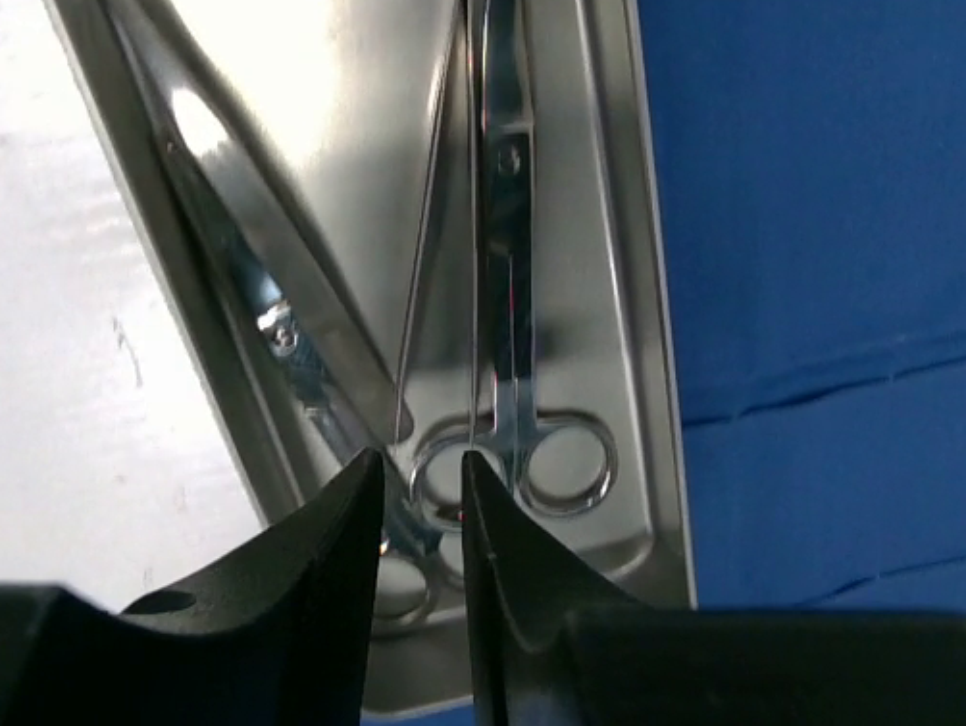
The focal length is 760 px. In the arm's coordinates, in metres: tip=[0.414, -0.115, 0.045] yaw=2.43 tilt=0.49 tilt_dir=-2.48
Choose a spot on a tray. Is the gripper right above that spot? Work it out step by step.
Tray: at (322, 14)
Where the gripper would land: (412, 402)
Gap right in the picture ≈ -0.015 m
Gap up in the picture ≈ 0.082 m
Picture right, in the arm's axes = (cos(yaw), sin(yaw)) = (cos(2.43), sin(2.43)) = (-0.757, 0.653)
Picture up, in the arm's axes = (-sin(yaw), cos(yaw)) = (-0.653, -0.757)
Move = gap right · picture right + gap up · picture up = -0.015 · (-0.757, 0.653) + 0.082 · (-0.653, -0.757) = (-0.042, -0.072) m
Target = tip + move = (0.414, -0.115) + (-0.042, -0.072) = (0.372, -0.187) m
Distance to move = √((-0.042)² + (-0.072)²) = 0.083 m
Lined up (within 0.02 m)? 0.083 ≥ 0.02, so no
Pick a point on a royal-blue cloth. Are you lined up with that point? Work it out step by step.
Royal-blue cloth: at (857, 68)
Where the gripper would land: (412, 402)
Gap right in the picture ≈ 0.093 m
Gap up in the picture ≈ 0.074 m
Picture right, in the arm's axes = (cos(yaw), sin(yaw)) = (cos(2.43), sin(2.43)) = (-0.757, 0.653)
Picture up, in the arm's axes = (-sin(yaw), cos(yaw)) = (-0.653, -0.757)
Move = gap right · picture right + gap up · picture up = 0.093 · (-0.757, 0.653) + 0.074 · (-0.653, -0.757) = (-0.119, 0.005) m
Target = tip + move = (0.414, -0.115) + (-0.119, 0.005) = (0.295, -0.110) m
Distance to move = √((-0.119)² + 0.005²) = 0.119 m
Lined up (within 0.02 m)? 0.119 ≥ 0.02, so no
